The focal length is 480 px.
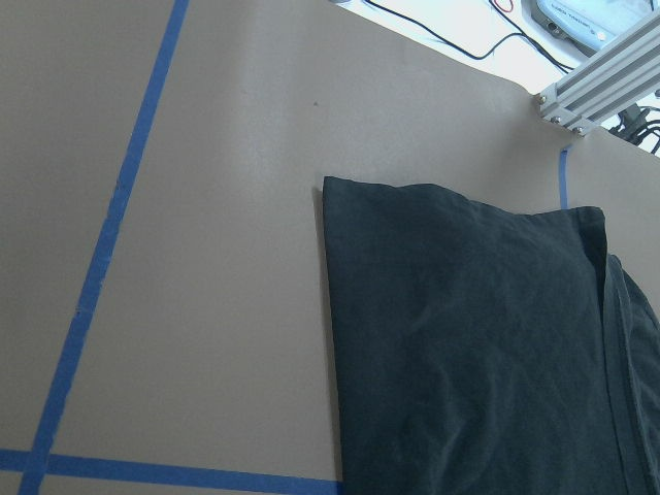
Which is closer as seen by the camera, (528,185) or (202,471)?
(202,471)

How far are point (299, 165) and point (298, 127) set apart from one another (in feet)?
0.112

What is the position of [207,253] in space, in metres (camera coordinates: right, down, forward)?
(-0.082, 0.002, 0.321)

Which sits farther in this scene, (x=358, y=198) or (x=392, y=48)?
(x=392, y=48)

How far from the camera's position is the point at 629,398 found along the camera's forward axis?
43.5 cm

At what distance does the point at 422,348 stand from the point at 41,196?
0.908ft

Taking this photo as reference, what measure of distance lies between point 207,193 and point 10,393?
0.540ft

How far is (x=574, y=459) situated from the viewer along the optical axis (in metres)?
0.390

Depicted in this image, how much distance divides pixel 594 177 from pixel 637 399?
233mm

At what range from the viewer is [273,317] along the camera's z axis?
1.069 ft

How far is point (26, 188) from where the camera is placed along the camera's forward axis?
0.288m

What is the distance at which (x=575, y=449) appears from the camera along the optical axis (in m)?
0.394

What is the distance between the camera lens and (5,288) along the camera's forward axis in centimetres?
26.7

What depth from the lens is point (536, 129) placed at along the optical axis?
50.7 cm

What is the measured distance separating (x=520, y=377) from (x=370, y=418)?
5.74 inches

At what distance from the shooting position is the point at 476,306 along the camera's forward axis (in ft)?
1.310

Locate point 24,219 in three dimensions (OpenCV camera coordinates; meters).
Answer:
(-0.181, -0.018, 0.282)

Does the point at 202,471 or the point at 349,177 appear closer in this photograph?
the point at 202,471

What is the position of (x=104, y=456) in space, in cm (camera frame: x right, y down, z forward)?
(-12.4, 11.3, 26.2)

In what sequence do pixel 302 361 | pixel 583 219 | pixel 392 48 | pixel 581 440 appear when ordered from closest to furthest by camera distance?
pixel 302 361, pixel 581 440, pixel 392 48, pixel 583 219

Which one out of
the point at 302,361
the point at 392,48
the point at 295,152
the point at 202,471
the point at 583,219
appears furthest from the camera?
the point at 583,219

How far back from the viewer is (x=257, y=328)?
0.319 meters

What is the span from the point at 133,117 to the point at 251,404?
0.209m
